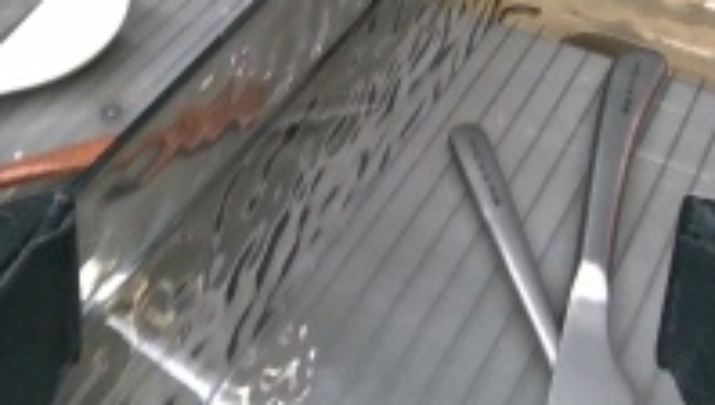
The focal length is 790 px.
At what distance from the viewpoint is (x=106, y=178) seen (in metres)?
0.173

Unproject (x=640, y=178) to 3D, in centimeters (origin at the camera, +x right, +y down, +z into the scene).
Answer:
(9.1, -0.8, 26.3)

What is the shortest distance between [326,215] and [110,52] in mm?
129

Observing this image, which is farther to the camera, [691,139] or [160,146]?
[691,139]

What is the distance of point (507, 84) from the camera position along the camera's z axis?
0.954ft

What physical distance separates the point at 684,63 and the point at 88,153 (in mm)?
215

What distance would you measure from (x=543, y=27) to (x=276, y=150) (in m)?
0.152

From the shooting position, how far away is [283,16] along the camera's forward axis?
216mm

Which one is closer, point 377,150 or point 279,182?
point 279,182

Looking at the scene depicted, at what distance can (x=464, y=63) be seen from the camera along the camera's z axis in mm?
298

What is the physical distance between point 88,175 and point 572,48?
0.200 meters

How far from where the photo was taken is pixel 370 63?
0.223 meters

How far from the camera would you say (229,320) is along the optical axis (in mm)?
214

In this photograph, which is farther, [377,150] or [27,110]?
[27,110]

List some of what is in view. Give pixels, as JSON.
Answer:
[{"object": "clear bins", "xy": [305, 341]}]

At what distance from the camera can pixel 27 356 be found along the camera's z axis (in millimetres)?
76

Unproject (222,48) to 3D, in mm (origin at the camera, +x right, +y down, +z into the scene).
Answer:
(-34, -39, 195)

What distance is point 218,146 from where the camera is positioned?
0.692 ft
